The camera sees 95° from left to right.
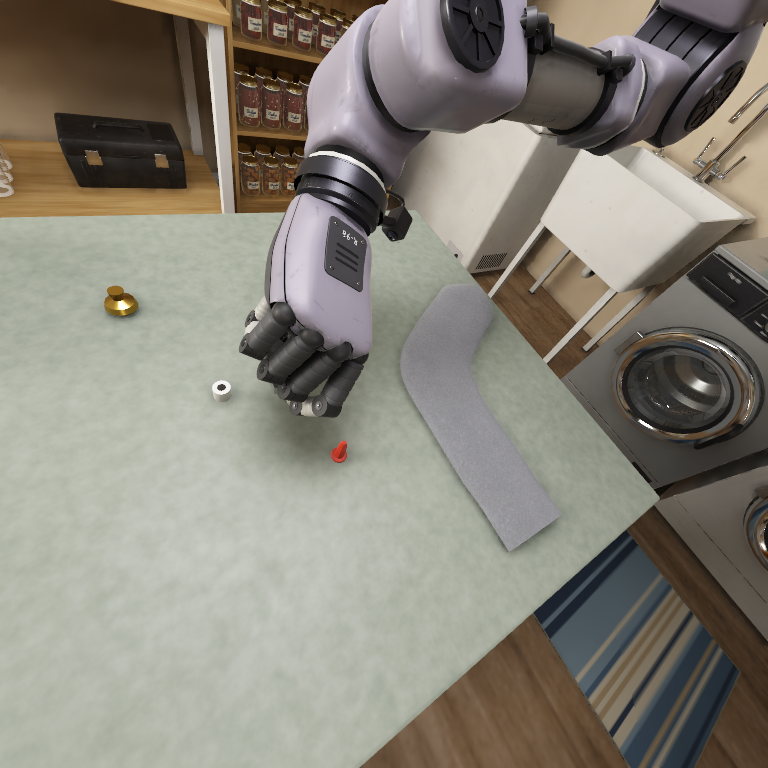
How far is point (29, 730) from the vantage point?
195 millimetres

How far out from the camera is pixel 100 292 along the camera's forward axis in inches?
14.48

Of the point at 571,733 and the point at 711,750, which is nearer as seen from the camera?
the point at 571,733

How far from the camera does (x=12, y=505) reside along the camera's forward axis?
9.79 inches

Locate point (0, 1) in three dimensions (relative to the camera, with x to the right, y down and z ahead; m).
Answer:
(-1.300, -1.297, 1.180)

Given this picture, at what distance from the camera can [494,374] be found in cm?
46.6

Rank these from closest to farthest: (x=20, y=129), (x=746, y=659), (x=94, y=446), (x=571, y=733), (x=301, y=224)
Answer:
(x=301, y=224), (x=94, y=446), (x=571, y=733), (x=746, y=659), (x=20, y=129)

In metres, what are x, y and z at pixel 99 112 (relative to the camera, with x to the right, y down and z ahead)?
(-1.230, -1.174, 1.505)

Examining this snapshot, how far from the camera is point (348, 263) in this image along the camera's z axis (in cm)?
22.6

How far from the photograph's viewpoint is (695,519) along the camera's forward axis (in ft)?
4.591

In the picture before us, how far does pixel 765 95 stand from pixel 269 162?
210.9 cm

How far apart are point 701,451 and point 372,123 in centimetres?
167.4

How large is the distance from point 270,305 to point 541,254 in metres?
2.509

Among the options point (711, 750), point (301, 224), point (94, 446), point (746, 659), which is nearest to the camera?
point (301, 224)

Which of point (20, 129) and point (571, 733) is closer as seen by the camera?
point (571, 733)

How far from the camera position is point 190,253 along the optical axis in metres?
0.436

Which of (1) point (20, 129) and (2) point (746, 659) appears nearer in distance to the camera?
(2) point (746, 659)

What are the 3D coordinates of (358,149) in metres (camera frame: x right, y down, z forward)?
(-0.016, -0.150, 0.222)

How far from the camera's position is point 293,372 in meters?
0.241

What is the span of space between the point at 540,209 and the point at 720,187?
0.738m

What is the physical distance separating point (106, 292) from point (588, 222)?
1693 millimetres

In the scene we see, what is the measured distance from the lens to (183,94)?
158.6 cm

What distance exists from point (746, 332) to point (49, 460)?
1.681m
